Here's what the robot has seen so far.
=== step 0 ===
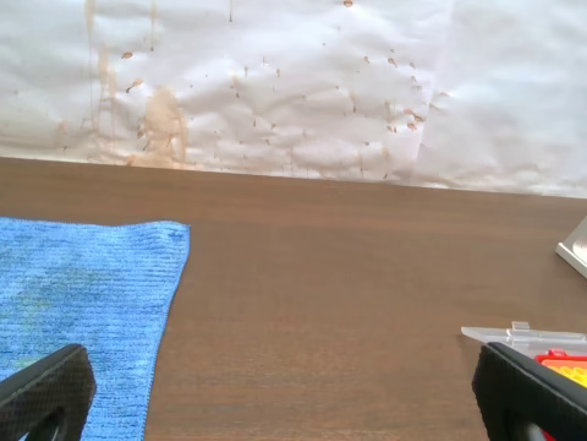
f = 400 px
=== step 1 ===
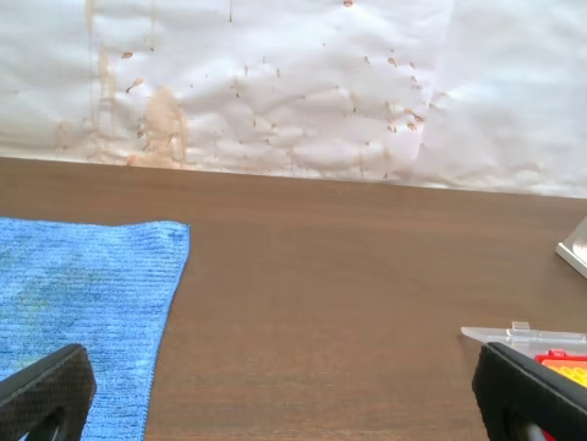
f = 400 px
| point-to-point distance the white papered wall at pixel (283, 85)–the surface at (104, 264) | 34 centimetres |
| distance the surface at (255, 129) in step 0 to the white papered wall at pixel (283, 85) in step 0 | 7 centimetres |
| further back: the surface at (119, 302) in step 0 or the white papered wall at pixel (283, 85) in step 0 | the white papered wall at pixel (283, 85) in step 0 |
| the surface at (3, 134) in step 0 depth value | 55 centimetres |
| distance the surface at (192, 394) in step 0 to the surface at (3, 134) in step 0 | 50 centimetres |
